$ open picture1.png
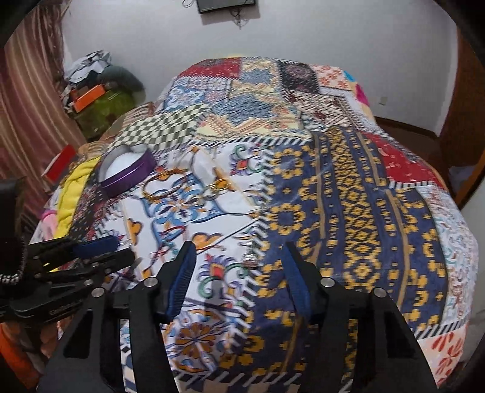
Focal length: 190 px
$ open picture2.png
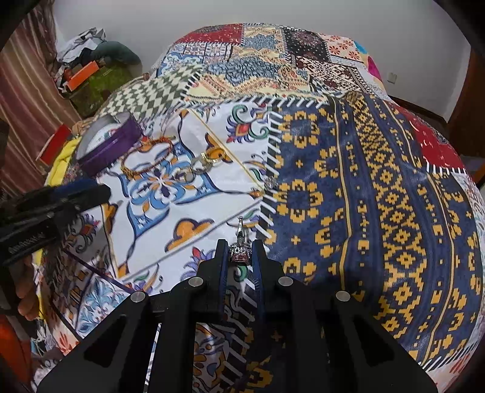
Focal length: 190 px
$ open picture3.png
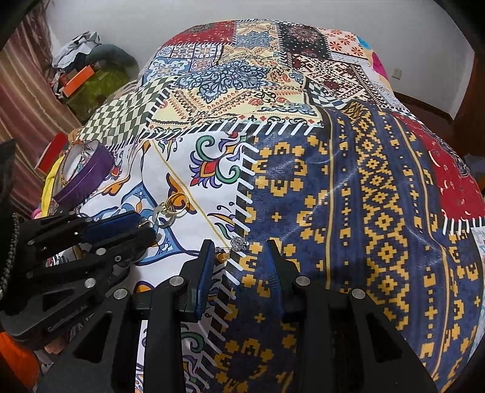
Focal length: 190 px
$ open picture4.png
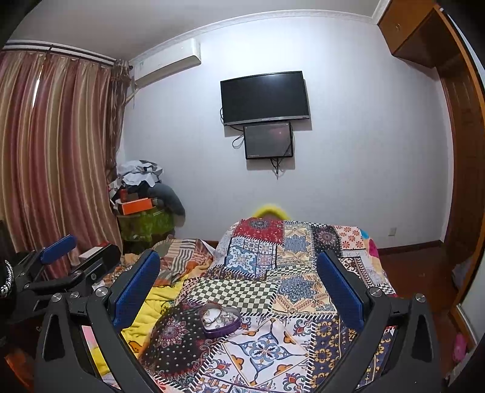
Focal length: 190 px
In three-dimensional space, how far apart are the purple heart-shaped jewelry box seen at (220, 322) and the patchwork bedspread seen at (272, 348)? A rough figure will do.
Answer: About 6 in
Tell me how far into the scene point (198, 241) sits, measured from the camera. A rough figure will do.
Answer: About 47 in
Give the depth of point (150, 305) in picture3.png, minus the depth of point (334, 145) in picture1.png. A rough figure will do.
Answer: -6 in
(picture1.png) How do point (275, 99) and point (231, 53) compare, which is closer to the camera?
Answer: Point (275, 99)
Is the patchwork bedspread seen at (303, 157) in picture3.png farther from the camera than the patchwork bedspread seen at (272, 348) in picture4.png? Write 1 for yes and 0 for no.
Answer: 0
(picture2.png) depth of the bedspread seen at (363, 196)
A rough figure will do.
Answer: About 4 in
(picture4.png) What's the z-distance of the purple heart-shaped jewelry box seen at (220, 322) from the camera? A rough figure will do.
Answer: About 15 in
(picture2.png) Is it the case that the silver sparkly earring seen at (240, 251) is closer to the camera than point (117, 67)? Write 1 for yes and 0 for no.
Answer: 1
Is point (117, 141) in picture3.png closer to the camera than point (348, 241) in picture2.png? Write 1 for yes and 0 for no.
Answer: 0
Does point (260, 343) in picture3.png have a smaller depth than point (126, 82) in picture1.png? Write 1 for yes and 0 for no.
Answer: 1
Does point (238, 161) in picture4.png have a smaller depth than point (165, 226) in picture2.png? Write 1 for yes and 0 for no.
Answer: 0
